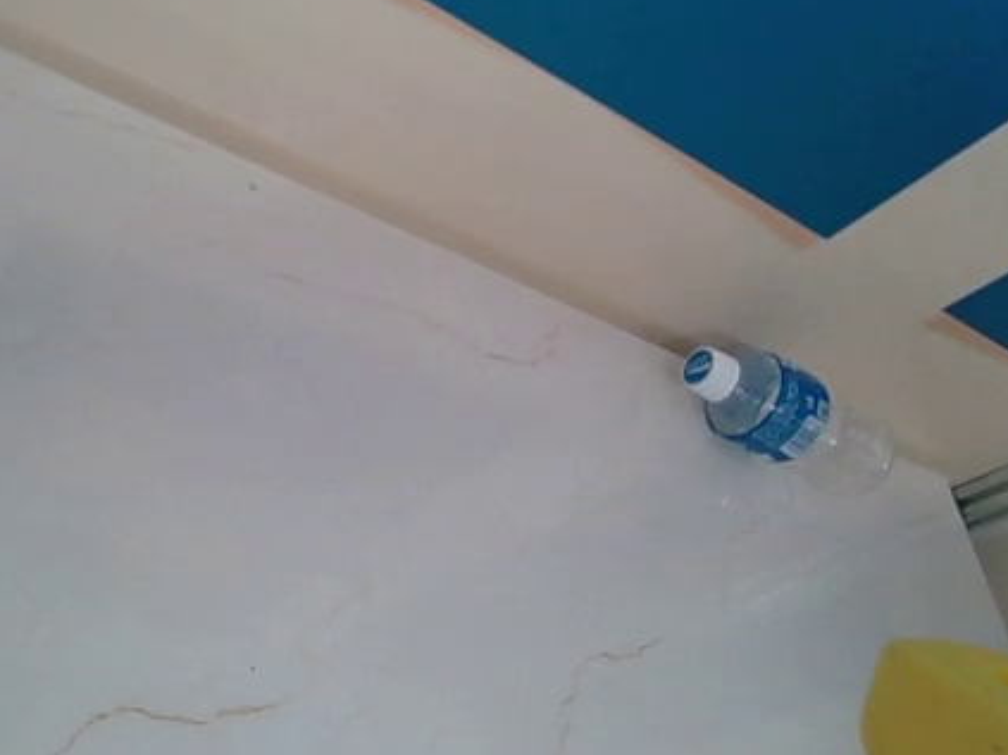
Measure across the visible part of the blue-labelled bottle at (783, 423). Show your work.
Physical size ≈ 6.1 cm
Endpoints: (765, 459), (810, 375)
Size in the image = √((810 - 765)² + (459 - 375)²) = 95 px
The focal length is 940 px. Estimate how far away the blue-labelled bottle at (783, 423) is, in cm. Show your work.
Distance from the camera = focal length · physical size / size in the image = 940 · 6.1 / 95 = 60.4 cm
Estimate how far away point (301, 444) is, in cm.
42.4
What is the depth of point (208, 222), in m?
0.462
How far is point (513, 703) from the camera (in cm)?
41.6
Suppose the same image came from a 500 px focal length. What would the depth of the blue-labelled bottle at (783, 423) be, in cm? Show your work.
Distance from the camera = focal length · physical size / size in the image = 500 · 6.1 / 95 = 32.1 cm
